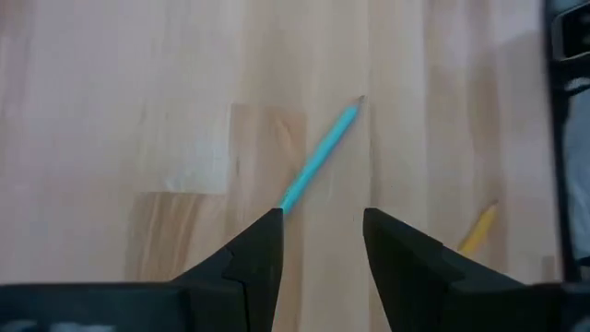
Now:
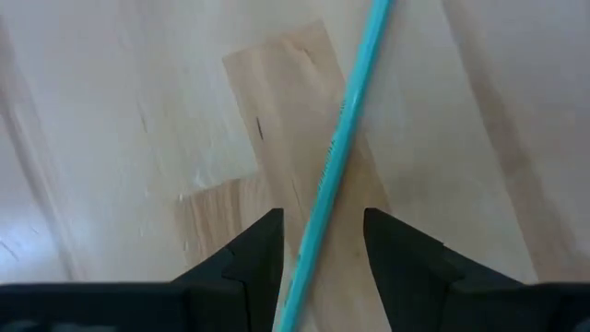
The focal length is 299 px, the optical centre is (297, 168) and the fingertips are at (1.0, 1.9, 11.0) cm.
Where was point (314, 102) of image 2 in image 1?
[282, 164]
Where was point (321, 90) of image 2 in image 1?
[290, 157]
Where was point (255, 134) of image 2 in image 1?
[233, 167]
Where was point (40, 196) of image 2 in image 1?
out of view
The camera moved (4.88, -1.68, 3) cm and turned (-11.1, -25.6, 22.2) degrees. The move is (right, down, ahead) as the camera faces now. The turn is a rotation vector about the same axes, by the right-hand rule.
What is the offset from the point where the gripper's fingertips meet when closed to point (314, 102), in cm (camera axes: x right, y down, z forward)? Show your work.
In image 1: (282, 164)
Lens distortion: small
With the camera's turn undone = (282, 164) rotated by (11.1, 25.6, -22.2) degrees = (408, 82)
Parallax in x = 408 - 314 = 94 px
Pixels from centre = 408 - 297 = 111 px
Depth = (focal length × move right - pixels from centre × move ahead) / parallax = (299 × 4.88 - 111 × 3) / 94 = (1459.12 - 333) / 94 = 1126.12 / 94 = 12.0 cm
Right of the camera = (x - centre x) × depth / focal length = (314 - 297) × 12.0 / 299 = 0.7 cm
Down from the camera = (y - centre y) × depth / focal length = (102 - 168) × 12.0 / 299 = -2.6 cm
From the fingertips = (right, down, depth) - fingertips = (0.7, -2.6, 12.0) - (1.0, 1.9, 11.0) = (-0.3, -4.5, 1.0) cm
Would closing now pinch that exact spot? no
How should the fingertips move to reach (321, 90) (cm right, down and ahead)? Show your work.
In image 1: (290, 157)
Lens distortion: small
With the camera's turn undone = (290, 157) rotated by (11.1, 25.6, -22.2) degrees = (414, 70)
Parallax in x = 414 - 321 = 93 px
Pixels from centre = 414 - 297 = 117 px
Depth = (focal length × move right - pixels from centre × move ahead) / parallax = (299 × 4.88 - 117 × 3) / 93 = (1459.12 - 351) / 93 = 1108.12 / 93 = 11.9 cm
Right of the camera = (x - centre x) × depth / focal length = (321 - 297) × 11.9 / 299 = 1.0 cm
Down from the camera = (y - centre y) × depth / focal length = (90 - 168) × 11.9 / 299 = -3.1 cm
From the fingertips = (right, down, depth) - fingertips = (1.0, -3.1, 11.9) - (1.0, 1.9, 11.0) = (0.0, -5.0, 0.9) cm
Would closing now pinch that exact spot? no
